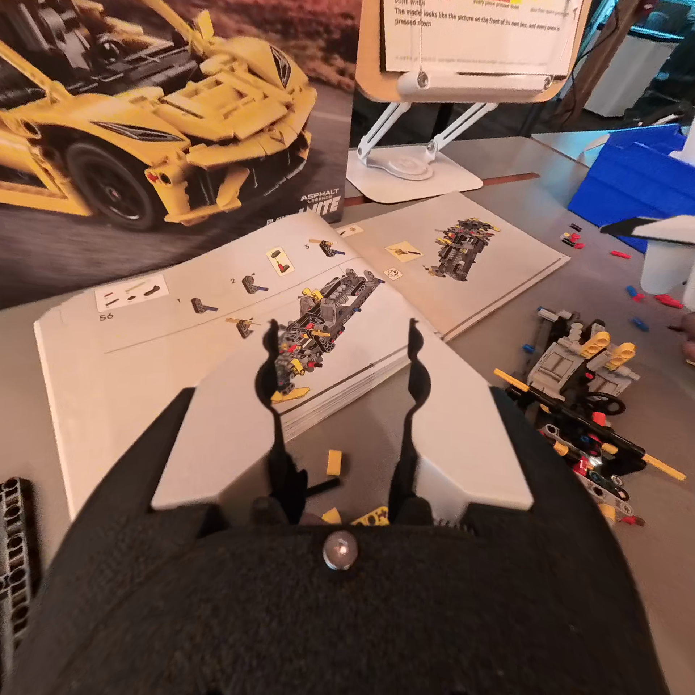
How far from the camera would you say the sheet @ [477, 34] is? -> roughly 310 mm
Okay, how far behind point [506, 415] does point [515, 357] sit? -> roughly 186 mm
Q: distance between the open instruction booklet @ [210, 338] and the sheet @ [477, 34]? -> roughly 417 mm
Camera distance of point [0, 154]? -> roughly 176 mm
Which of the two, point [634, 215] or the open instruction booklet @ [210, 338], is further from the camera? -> point [634, 215]
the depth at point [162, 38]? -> roughly 182 mm
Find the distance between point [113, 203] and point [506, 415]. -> roughly 295 mm
